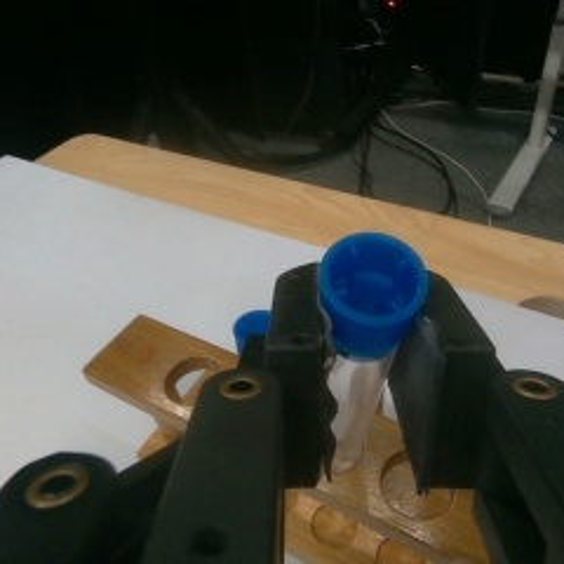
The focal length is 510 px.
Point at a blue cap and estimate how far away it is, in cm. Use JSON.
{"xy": [372, 273], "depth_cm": 9.5}
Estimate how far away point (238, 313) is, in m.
0.34
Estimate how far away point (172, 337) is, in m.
0.21
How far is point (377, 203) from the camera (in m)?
0.45
